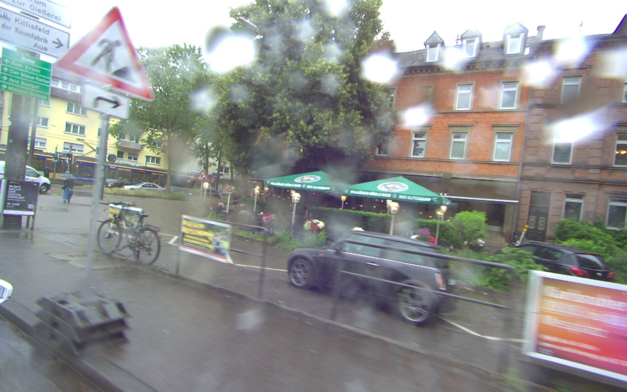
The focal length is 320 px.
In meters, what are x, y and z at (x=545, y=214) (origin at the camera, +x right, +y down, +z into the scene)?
(14.82, 0.58, 20.70)

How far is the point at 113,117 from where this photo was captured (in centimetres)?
298

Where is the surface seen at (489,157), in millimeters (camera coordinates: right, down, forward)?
(12033, -3107, 22242)

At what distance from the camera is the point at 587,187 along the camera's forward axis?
19.6 m

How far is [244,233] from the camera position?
1500 cm

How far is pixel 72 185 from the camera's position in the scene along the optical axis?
59.3ft

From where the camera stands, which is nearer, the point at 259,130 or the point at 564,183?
the point at 259,130

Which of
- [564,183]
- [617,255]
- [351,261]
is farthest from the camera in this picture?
[564,183]

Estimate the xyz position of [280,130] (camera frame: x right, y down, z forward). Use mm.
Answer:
(-1914, -3921, 17691)

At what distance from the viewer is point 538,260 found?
1056cm

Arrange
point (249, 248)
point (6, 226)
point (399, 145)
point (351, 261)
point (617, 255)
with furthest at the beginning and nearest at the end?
1. point (399, 145)
2. point (617, 255)
3. point (249, 248)
4. point (6, 226)
5. point (351, 261)

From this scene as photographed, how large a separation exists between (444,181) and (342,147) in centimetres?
851

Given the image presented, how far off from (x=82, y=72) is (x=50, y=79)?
806 cm

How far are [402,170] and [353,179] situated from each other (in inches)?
150

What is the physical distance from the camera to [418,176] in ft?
79.6

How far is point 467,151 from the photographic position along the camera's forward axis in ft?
75.0

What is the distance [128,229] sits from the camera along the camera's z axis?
659 cm

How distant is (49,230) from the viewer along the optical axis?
9230mm

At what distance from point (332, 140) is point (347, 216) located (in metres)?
4.59

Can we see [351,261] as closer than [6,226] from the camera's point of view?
Yes

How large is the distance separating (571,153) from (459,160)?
6.42 meters

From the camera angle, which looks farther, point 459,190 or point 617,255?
point 459,190

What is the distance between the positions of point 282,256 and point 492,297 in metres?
7.55
